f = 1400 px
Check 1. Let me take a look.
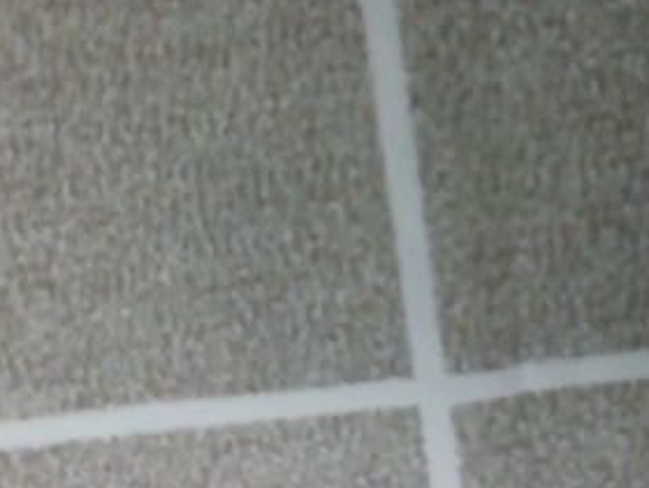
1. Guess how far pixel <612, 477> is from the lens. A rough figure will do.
About 13 centimetres.
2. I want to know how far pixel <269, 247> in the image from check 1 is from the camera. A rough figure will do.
About 12 centimetres.
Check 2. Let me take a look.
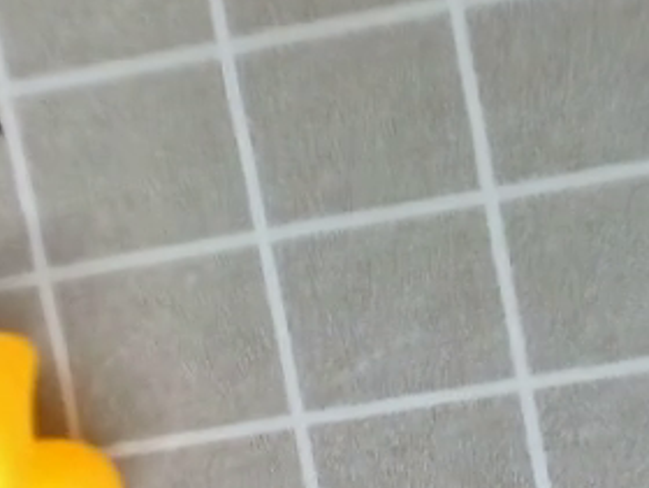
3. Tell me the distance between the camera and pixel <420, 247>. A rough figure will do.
About 31 centimetres.
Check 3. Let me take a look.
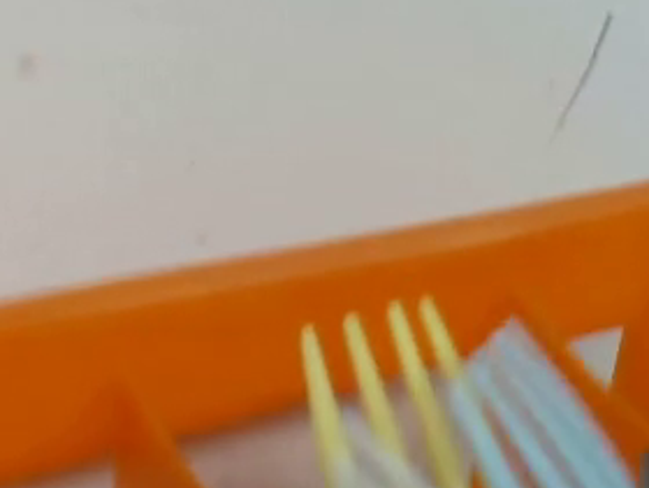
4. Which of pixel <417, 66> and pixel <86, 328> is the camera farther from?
Pixel <417, 66>.
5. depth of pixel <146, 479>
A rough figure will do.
About 21 centimetres.
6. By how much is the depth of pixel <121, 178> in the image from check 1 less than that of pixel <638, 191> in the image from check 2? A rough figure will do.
17 centimetres.
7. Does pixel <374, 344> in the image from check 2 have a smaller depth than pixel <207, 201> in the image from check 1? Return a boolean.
False
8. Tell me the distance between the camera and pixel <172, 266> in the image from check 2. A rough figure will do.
About 32 centimetres.
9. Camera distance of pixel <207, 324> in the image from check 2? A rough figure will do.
About 32 centimetres.
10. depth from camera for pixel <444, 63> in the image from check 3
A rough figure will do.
About 29 centimetres.
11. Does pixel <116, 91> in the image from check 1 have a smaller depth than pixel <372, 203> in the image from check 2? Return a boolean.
True
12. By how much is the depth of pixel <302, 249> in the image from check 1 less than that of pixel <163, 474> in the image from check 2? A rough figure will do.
20 centimetres.
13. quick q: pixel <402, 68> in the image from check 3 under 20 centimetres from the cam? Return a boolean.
False
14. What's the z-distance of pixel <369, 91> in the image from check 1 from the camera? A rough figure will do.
About 12 centimetres.
